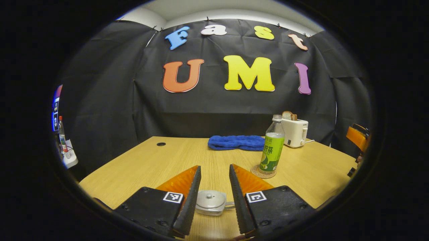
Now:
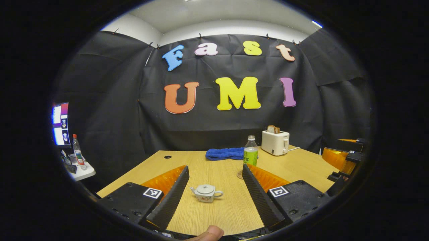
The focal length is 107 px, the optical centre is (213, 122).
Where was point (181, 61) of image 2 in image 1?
[186, 39]
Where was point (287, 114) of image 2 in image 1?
[300, 103]
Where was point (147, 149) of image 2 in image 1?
[139, 135]
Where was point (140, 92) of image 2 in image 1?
[138, 72]
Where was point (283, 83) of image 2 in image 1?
[298, 69]
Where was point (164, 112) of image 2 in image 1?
[161, 92]
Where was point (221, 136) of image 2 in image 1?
[228, 120]
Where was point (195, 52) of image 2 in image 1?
[202, 32]
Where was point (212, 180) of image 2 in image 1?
[217, 175]
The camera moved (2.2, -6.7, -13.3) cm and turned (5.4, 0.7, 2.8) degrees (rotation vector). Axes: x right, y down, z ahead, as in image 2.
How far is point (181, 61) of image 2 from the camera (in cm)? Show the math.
Same point in image 1: (186, 39)
Lens distortion: too large to triangulate
Depth: about 80.3 cm
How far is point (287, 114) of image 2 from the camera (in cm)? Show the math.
Same point in image 1: (300, 103)
Lens distortion: too large to triangulate
Depth: about 73.1 cm
